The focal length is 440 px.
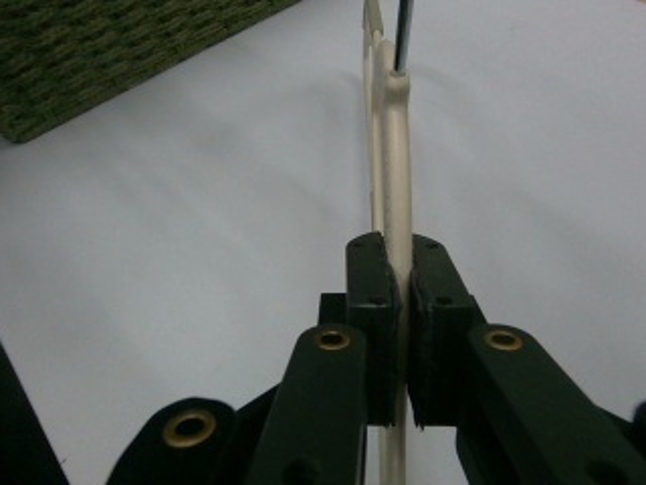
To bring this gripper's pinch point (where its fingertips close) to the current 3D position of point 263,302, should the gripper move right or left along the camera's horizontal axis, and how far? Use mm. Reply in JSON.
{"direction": "left", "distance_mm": 47}

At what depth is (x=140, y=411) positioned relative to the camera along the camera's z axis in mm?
201

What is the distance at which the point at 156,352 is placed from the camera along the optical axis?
0.711ft

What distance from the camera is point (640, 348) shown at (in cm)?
18.5

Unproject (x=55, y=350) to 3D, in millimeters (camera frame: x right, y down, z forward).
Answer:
(-131, 53, 226)

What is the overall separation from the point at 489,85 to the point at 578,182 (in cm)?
10.2

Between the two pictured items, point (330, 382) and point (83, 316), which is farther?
point (83, 316)

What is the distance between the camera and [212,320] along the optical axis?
0.731ft

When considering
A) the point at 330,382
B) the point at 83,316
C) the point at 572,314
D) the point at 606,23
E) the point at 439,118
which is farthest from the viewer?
the point at 606,23

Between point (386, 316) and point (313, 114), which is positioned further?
point (313, 114)

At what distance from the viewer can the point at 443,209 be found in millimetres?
244

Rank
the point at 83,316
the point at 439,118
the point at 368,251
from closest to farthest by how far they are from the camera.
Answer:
1. the point at 368,251
2. the point at 83,316
3. the point at 439,118

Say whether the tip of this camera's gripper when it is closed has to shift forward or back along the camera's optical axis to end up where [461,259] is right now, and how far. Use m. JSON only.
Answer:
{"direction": "forward", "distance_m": 0.112}

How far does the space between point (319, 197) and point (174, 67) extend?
0.194 m

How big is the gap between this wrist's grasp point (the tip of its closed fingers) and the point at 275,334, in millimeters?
115

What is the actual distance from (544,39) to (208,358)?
12.98 inches

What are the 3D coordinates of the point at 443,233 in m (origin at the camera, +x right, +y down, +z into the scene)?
(0.066, -0.005, 0.234)

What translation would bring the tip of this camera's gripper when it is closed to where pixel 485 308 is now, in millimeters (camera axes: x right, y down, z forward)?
(62, 25, 95)

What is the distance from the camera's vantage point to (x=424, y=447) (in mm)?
175

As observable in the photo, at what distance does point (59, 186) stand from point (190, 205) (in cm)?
9.6

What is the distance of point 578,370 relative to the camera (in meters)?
0.183

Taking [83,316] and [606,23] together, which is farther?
[606,23]

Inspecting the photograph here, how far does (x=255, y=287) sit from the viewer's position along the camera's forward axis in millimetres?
231

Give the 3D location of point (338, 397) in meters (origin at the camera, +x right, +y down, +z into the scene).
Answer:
(0.002, 0.020, 0.058)

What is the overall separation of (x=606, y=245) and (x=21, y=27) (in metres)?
0.372

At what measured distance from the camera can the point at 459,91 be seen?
30.1cm
